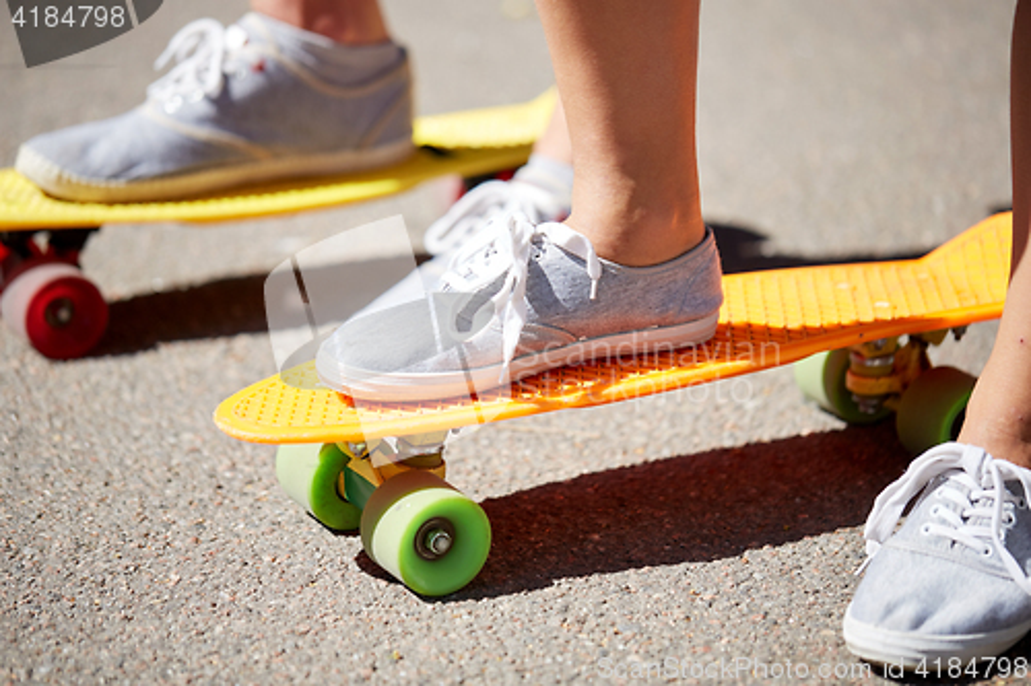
please estimate depth for pixel (378,400)
86.9 cm, roughly.
Is pixel (81,159) further back in the scene than the white rubber sole located at (514,373)?
yes
Next, the distance between pixel (240,460) and the white rubber sole located at (514,373).
Roughly 23.5 cm in a straight line.
Can you tell how far pixel (240,460) is from the camera?
I'd estimate 101.5 cm.
